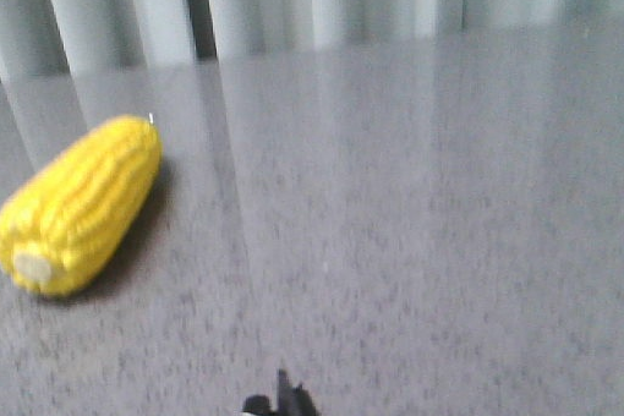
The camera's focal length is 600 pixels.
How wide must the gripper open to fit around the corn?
6 cm
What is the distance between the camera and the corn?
28 cm
